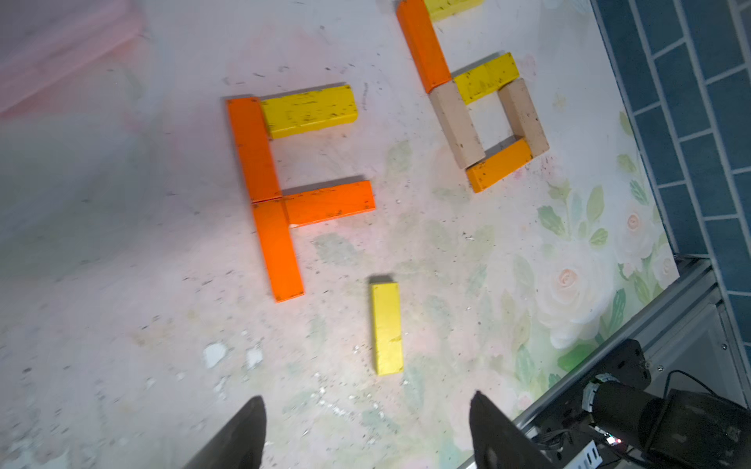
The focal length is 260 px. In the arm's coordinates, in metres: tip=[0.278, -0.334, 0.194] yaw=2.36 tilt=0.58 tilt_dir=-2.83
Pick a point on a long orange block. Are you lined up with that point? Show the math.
Long orange block: pixel (426, 40)
Spot straight below the gripper: (316, 311)
Gap right in the picture ≈ 0.114 m
Gap up in the picture ≈ 0.271 m
Picture right, in the arm's axes = (cos(yaw), sin(yaw)) = (cos(2.36), sin(2.36)) = (-0.710, 0.704)
Picture up, in the arm's axes = (-sin(yaw), cos(yaw)) = (-0.704, -0.710)
Move = gap right × picture right + gap up × picture up = 0.114 × (-0.710, 0.704) + 0.271 × (-0.704, -0.710) = (-0.272, -0.112) m
Target = tip + move = (0.278, -0.334) + (-0.272, -0.112) = (0.006, -0.446) m
Length of the move = √((-0.272)² + (-0.112)²) = 0.294 m
Lined up (within 0.02 m)? 0.294 ≥ 0.02, so no
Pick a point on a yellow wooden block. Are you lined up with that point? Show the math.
Yellow wooden block: pixel (387, 313)
Spot straight below the gripper: (316, 311)
Gap right in the picture ≈ 0.071 m
Gap up in the picture ≈ -0.004 m
Picture right, in the arm's axes = (cos(yaw), sin(yaw)) = (cos(2.36), sin(2.36)) = (-0.710, 0.704)
Picture up, in the arm's axes = (-sin(yaw), cos(yaw)) = (-0.704, -0.710)
Move = gap right × picture right + gap up × picture up = 0.071 × (-0.710, 0.704) + (-0.004) × (-0.704, -0.710) = (-0.048, 0.053) m
Target = tip + move = (0.278, -0.334) + (-0.048, 0.053) = (0.230, -0.281) m
Length of the move = √((-0.048)² + 0.053²) = 0.072 m
Lined up (within 0.02 m)? 0.072 ≥ 0.02, so no
